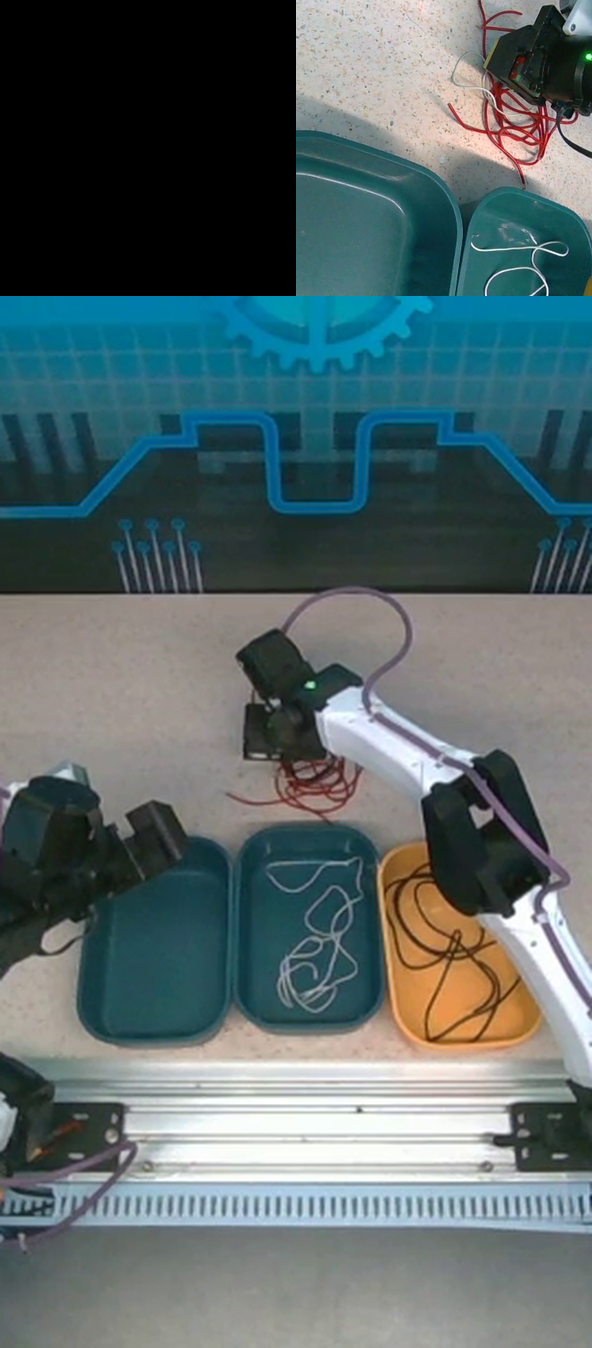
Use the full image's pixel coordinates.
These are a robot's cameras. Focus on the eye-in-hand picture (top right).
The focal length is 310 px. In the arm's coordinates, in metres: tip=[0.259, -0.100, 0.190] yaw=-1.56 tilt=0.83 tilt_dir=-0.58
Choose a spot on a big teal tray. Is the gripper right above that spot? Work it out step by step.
Big teal tray: pixel (331, 139)
Spot straight below the gripper: (314, 256)
Gap right in the image ≈ -0.006 m (measured parallel to the ground, though from here the point appears right of the landing spot)
Gap up in the image ≈ 0.077 m
Image right, in the arm's axes = (cos(yaw), sin(yaw)) = (cos(-1.56), sin(-1.56)) = (0.011, -1.000)
Image up, in the arm's axes = (-sin(yaw), cos(yaw)) = (1.000, 0.011)
Move = gap right · image right + gap up · image up = -0.006 · (0.011, -1.000) + 0.077 · (1.000, 0.011) = (0.077, 0.007) m
Goal = tip + move = (0.259, -0.100) + (0.077, 0.007) = (0.336, -0.093) m
Distance to move = √(0.077² + 0.007²) = 0.077 m
Lined up (within 0.02 m)? 0.077 ≥ 0.02, so no
